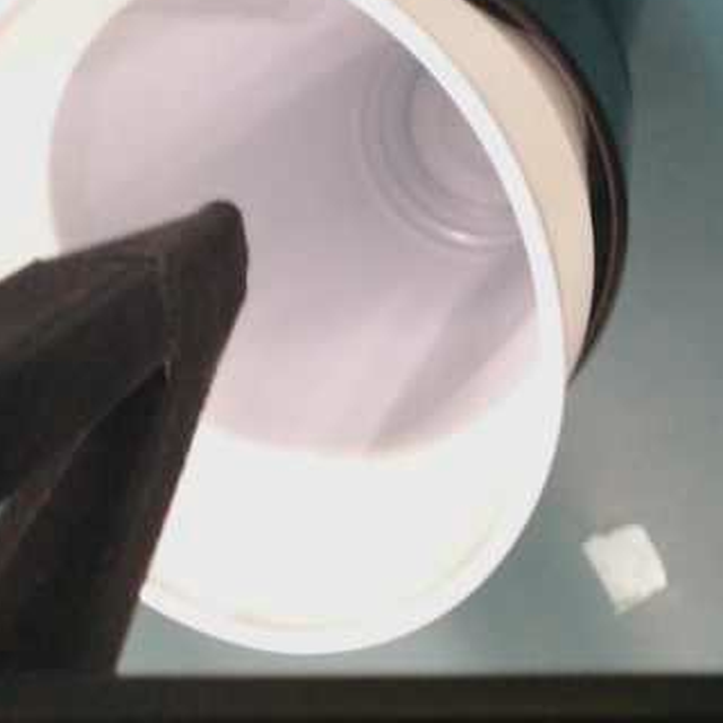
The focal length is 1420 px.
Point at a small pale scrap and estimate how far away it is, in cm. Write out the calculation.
Position in the image: (626, 563)
Opposite edges: (602, 577), (657, 550)
Apparent span = √((657 - 602)² + (577 - 550)²) = 61 px
Physical span ≈ 1.2 cm
Distance = focal length · physical span / apparent span = 1420 · 1.2 / 61 = 27.9 cm
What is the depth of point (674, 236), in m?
0.240
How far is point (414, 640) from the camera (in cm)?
27.6
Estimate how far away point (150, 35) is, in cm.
17.3
